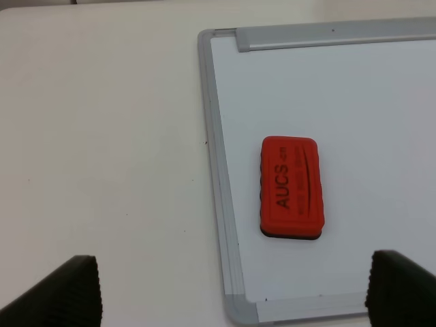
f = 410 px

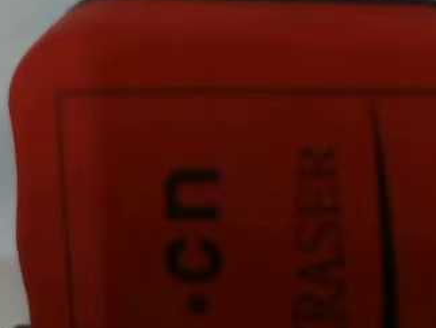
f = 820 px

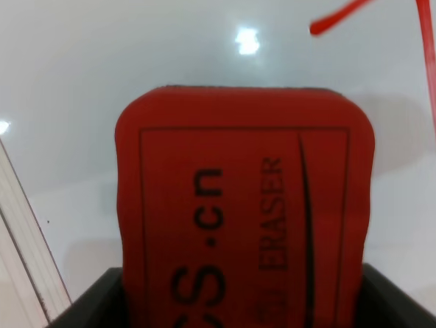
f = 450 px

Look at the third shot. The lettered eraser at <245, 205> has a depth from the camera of 0.09 m.
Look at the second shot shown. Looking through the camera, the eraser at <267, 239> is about 0.09 m away.
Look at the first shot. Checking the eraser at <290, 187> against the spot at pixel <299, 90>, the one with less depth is the eraser at <290, 187>.
